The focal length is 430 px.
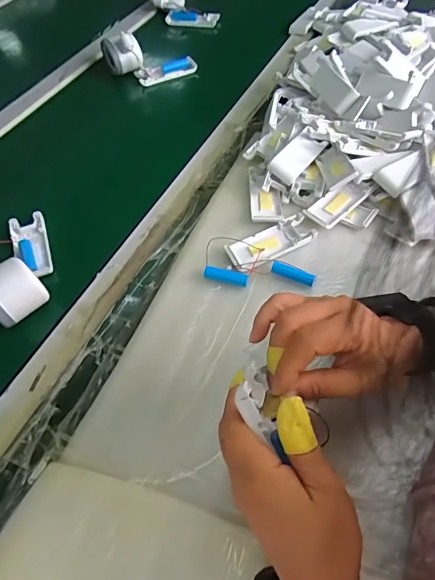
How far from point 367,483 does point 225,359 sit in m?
0.173

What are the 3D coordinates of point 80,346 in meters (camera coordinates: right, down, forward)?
(-0.139, 0.058, 0.467)

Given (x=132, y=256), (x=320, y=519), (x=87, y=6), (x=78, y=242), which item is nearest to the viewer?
(x=320, y=519)

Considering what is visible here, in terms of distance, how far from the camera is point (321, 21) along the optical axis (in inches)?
30.86

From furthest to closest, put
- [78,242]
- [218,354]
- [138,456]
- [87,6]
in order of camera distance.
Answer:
[87,6] → [78,242] → [218,354] → [138,456]

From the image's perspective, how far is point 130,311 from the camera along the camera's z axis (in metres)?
0.482

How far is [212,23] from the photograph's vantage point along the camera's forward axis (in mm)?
854

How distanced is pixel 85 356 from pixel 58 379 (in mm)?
32

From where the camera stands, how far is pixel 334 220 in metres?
0.504

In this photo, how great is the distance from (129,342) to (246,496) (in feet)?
0.783

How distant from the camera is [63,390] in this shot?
44.1 centimetres

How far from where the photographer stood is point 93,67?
2.554ft

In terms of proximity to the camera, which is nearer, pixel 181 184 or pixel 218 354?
pixel 218 354

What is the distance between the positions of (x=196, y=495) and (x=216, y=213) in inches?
12.53

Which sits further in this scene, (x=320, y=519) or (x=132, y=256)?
(x=132, y=256)

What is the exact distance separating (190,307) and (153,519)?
0.668ft

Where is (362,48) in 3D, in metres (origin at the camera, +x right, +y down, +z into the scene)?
(0.234, -0.390, 0.664)

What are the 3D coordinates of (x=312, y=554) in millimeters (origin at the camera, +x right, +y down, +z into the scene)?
(55, 149, 245)

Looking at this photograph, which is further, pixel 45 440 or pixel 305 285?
pixel 305 285

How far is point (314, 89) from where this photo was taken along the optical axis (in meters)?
0.616

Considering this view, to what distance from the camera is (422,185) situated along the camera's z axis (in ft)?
1.617

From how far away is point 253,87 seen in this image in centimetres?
71.8

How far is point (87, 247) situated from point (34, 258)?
1.807 ft
